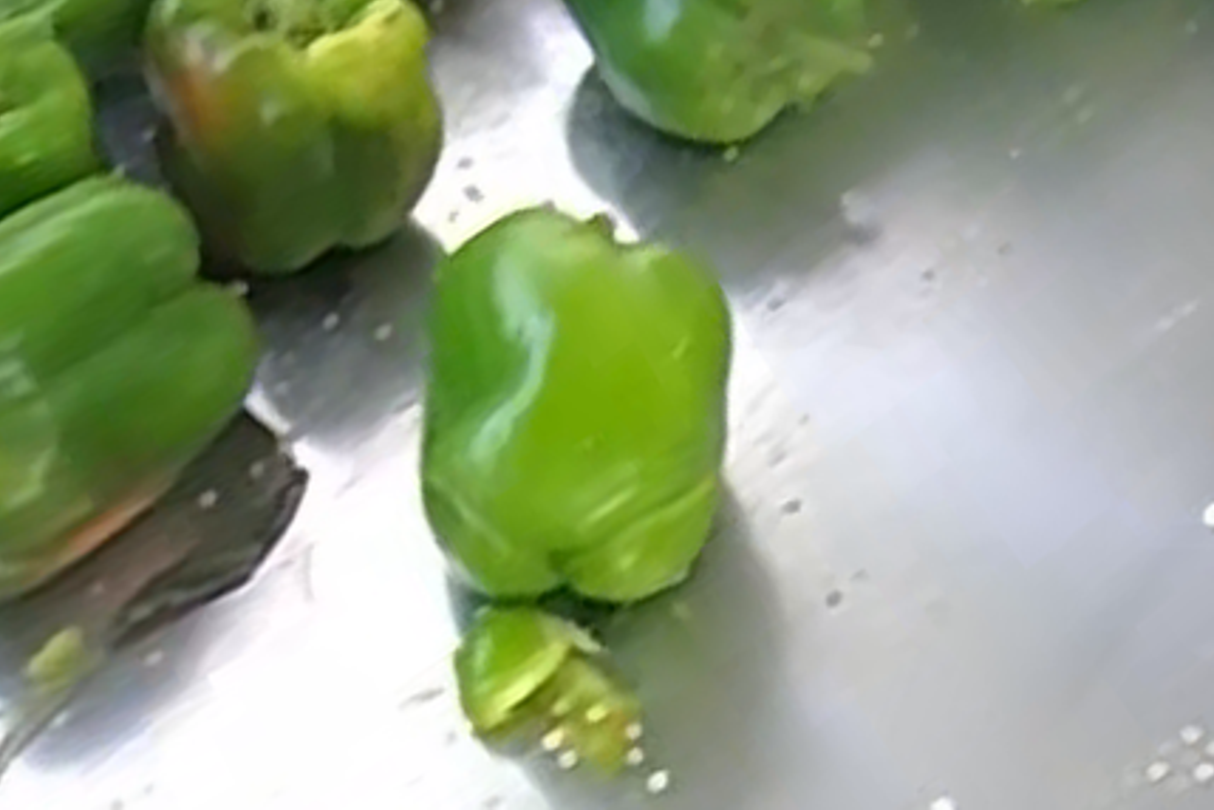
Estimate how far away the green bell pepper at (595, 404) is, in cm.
57.9
